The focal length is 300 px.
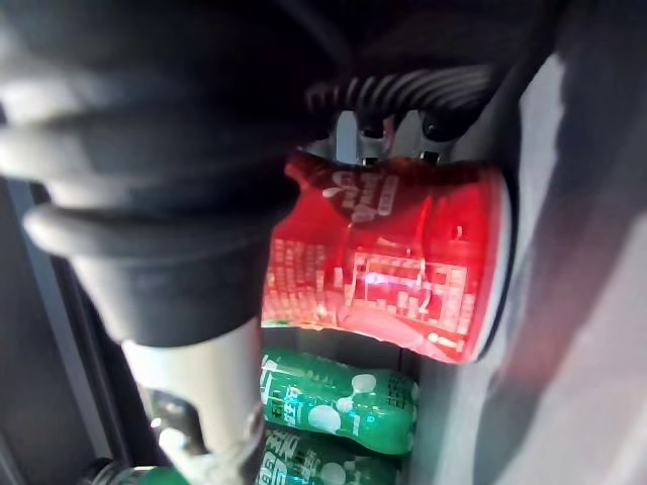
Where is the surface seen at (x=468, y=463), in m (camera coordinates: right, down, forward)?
(0.055, 0.075, 0.109)

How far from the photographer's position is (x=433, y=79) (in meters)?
0.07

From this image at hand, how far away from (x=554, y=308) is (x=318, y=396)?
0.20 meters

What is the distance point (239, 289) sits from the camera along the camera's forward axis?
0.203ft

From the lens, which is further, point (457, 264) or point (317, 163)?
point (317, 163)

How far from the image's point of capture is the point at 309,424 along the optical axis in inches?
9.02

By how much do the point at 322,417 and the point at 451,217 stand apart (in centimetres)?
19.6

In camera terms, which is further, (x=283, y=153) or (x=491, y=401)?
(x=491, y=401)

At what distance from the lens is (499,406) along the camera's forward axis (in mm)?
84

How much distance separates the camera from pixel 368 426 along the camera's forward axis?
0.22 meters

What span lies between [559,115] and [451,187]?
28mm

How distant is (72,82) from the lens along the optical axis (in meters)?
0.04

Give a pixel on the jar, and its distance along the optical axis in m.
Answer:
(405, 263), 0.083 m

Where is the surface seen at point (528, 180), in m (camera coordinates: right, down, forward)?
(0.051, -0.018, 0.073)

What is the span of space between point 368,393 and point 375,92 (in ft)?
0.68

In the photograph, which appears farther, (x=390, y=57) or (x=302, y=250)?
(x=302, y=250)

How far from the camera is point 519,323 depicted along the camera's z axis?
0.07m

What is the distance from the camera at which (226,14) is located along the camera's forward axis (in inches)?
1.58
